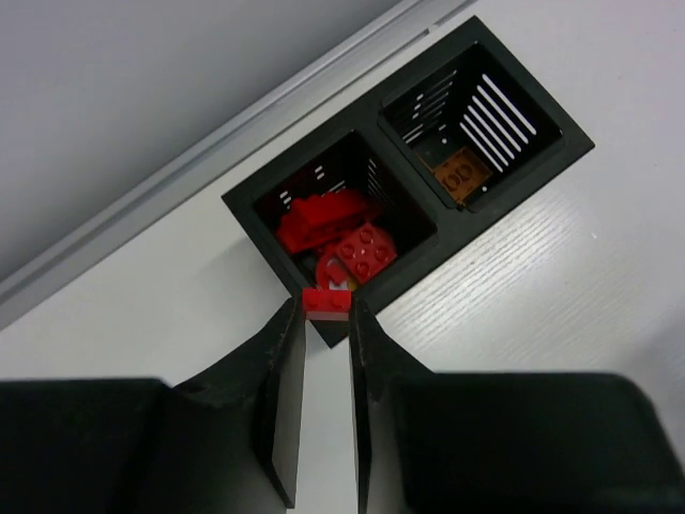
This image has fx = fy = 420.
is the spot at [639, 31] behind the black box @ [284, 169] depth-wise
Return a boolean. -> true
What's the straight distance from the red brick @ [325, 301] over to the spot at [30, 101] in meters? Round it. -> roughly 0.27m
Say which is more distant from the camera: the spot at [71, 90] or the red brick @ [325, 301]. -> the spot at [71, 90]
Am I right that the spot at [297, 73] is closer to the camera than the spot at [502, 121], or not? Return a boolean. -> false
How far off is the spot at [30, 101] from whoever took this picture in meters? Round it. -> roughly 0.27m
